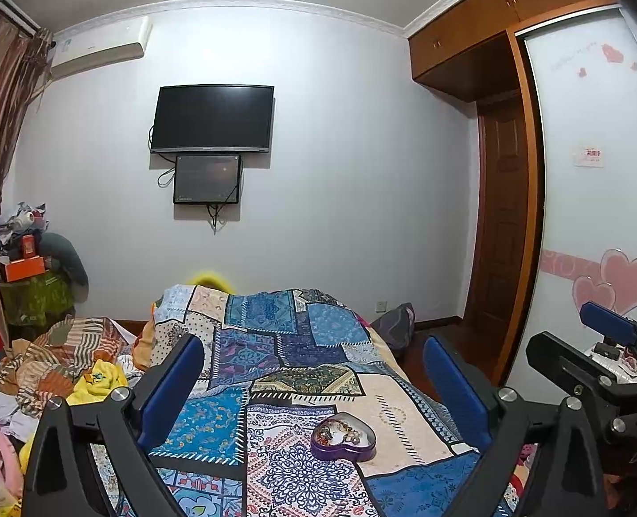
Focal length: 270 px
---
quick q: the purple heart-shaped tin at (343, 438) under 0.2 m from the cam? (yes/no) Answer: No.
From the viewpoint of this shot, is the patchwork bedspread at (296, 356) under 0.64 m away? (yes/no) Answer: No.
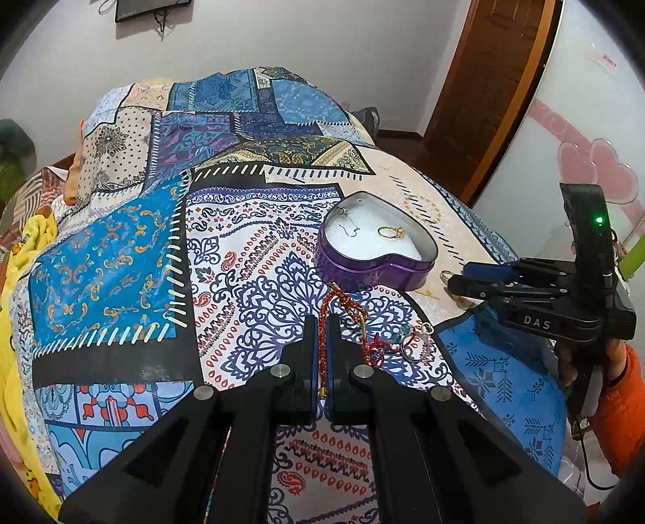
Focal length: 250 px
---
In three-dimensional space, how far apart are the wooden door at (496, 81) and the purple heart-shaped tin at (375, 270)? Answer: About 1.96 m.
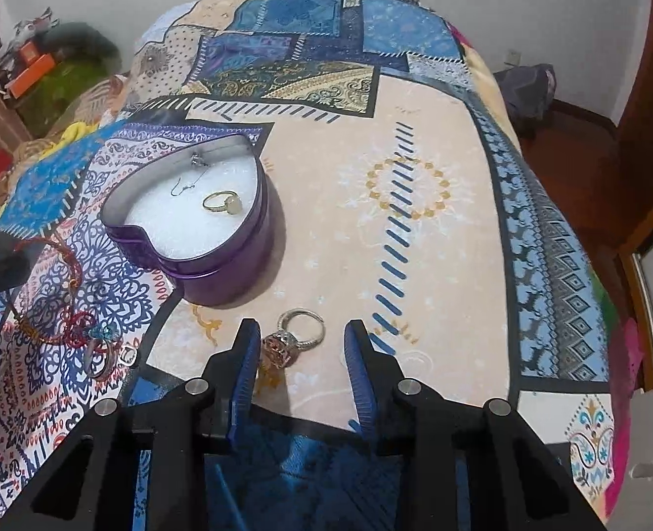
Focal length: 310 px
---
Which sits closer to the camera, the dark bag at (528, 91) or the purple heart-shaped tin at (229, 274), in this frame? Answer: The purple heart-shaped tin.
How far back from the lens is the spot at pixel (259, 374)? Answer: About 0.12 m.
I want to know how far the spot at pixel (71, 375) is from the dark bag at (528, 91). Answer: About 1.52 m.
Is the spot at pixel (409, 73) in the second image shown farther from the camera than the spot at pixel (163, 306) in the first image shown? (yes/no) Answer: Yes.
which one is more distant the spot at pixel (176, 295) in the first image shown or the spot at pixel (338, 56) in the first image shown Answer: The spot at pixel (338, 56) in the first image shown.
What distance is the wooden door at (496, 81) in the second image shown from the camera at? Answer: About 1.07 m.
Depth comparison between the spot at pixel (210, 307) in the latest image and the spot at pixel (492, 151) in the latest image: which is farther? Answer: The spot at pixel (492, 151) in the latest image.
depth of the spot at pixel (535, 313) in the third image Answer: About 0.13 m.
